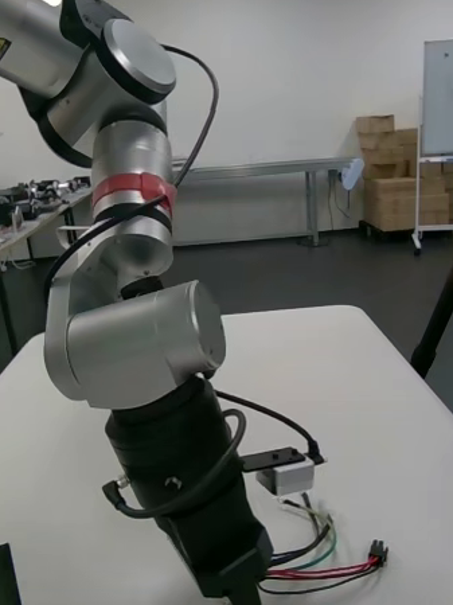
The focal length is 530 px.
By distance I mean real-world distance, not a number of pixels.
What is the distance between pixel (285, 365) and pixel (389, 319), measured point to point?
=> 2.385 metres or so.
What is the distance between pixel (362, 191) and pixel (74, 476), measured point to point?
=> 4.824 metres or so.
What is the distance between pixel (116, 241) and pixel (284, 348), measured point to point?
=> 0.651 metres or so.
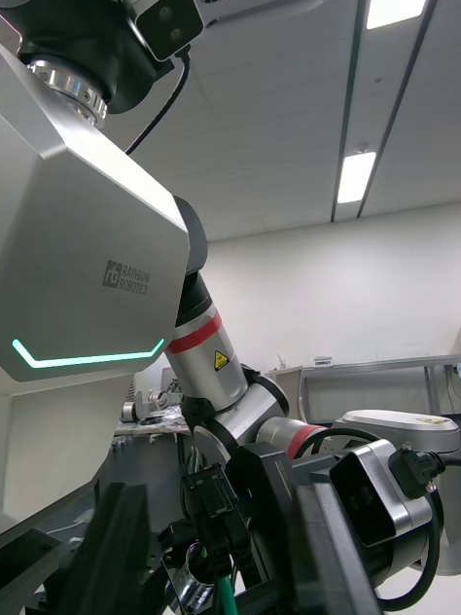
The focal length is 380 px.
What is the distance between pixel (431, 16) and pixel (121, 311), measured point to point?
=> 2.803 metres or so.
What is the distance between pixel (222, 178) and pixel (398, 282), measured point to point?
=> 2.604 metres or so.
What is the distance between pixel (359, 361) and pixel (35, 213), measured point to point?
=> 5.014 metres or so.
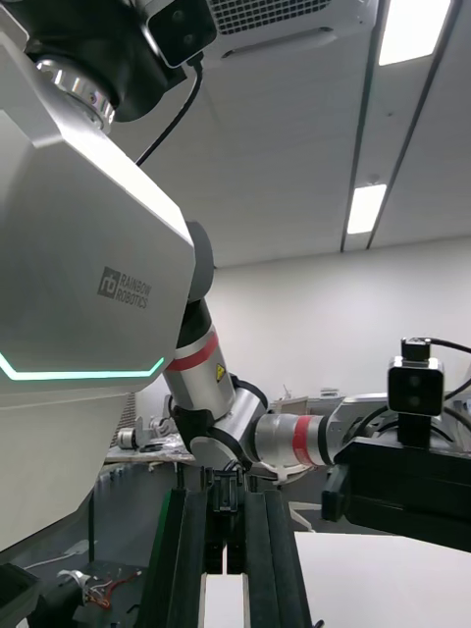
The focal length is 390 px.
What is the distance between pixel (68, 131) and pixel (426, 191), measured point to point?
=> 4.249 metres or so.
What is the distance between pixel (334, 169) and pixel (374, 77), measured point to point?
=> 1.009 metres or so.
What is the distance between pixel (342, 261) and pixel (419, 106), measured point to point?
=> 2.754 metres or so.
